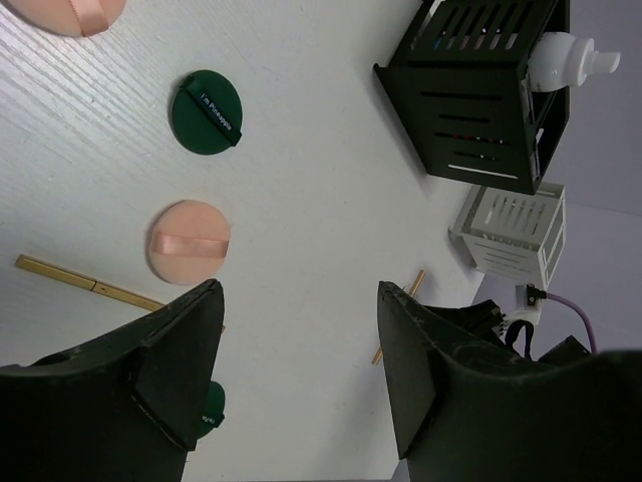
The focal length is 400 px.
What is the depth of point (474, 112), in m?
0.35
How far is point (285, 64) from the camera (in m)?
0.29
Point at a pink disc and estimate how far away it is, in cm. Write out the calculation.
Pixel: (191, 235)
Endpoints: (179, 283), (198, 202)
Size in pixels = sqrt((198 - 179)^2 + (283 - 202)^2) = 83 px
Real size ≈ 5.7 cm
Depth = focal length * real size / size in pixels = 400 * 5.7 / 83 = 27.5 cm
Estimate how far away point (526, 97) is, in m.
0.32
